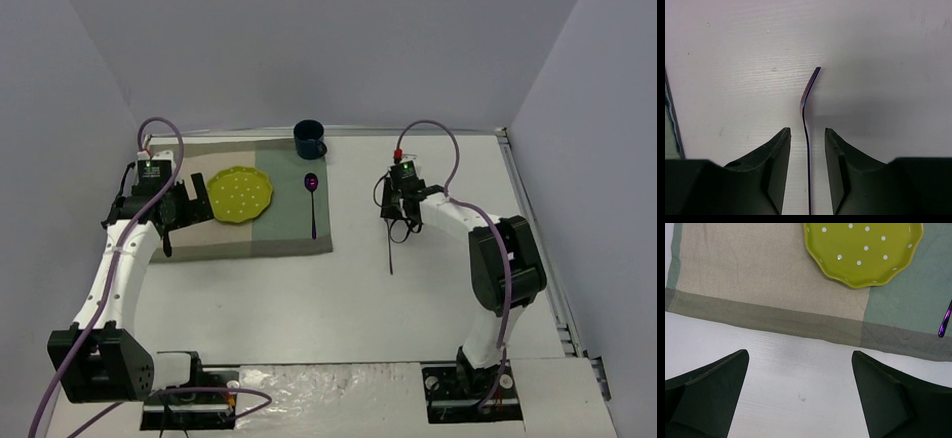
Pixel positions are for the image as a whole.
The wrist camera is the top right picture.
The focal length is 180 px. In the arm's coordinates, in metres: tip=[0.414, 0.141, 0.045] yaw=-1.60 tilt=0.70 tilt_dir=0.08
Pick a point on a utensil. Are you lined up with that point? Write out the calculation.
Utensil: pixel (802, 106)
Spot straight below the gripper: (811, 119)
Error right in the image ≈ -0.008 m
Error up in the image ≈ 0.015 m
Image right, in the arm's axes = (cos(yaw), sin(yaw)) = (cos(-1.60), sin(-1.60)) = (-0.029, -1.000)
Image up, in the arm's axes = (-sin(yaw), cos(yaw)) = (1.000, -0.029)
Move = error right × image right + error up × image up = -0.008 × (-0.029, -1.000) + 0.015 × (1.000, -0.029) = (0.015, 0.008) m
Target = tip + move = (0.414, 0.141) + (0.015, 0.008) = (0.429, 0.149) m
Distance to move = √(0.015² + 0.008²) = 0.017 m
Lined up (within 0.02 m)? 0.017 < 0.02, so yes
